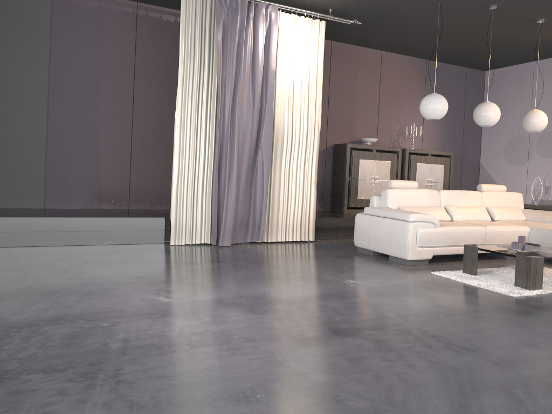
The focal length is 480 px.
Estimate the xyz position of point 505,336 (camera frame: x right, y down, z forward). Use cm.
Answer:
(132, 88, 274)

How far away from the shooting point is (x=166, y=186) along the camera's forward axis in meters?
6.48

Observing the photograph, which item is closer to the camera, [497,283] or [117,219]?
[497,283]

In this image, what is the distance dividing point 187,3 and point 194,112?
3.98 feet

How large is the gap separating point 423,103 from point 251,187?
7.22 feet

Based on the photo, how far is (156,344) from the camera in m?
2.36

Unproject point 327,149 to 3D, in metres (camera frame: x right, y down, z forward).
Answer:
(0.82, -0.55, 7.60)

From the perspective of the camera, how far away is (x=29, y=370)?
199 centimetres

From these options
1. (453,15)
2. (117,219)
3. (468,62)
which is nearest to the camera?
(117,219)

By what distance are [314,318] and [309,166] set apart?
3395 mm

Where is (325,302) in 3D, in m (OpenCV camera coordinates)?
(0.34, 0.82, 3.29)

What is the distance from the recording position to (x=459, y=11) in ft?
19.6

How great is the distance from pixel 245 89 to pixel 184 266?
225 cm

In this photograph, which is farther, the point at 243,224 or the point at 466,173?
the point at 466,173

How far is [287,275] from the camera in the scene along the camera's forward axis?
13.5 ft

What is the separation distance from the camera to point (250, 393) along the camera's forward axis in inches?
74.2

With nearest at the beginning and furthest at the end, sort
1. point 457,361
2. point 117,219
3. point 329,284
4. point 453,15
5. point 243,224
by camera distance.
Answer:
point 457,361
point 329,284
point 117,219
point 243,224
point 453,15

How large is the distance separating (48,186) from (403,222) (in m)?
4.20

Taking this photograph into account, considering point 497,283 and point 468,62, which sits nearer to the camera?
point 497,283

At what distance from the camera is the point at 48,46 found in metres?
5.78

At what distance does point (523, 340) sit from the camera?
8.77 feet

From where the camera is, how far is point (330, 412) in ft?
5.78

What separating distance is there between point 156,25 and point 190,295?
4.29m
